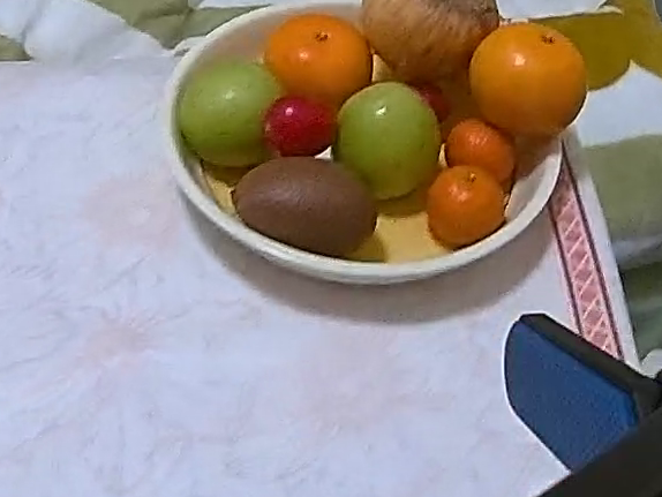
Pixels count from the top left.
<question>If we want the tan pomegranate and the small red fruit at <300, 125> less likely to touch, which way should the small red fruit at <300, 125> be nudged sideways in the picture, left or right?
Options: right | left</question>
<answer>left</answer>
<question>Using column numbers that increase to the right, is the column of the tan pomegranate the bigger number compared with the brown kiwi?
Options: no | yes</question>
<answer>yes</answer>
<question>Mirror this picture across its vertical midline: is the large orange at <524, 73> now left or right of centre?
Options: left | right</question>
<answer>left</answer>
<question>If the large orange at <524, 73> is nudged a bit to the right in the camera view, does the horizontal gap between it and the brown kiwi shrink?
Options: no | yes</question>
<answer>no</answer>
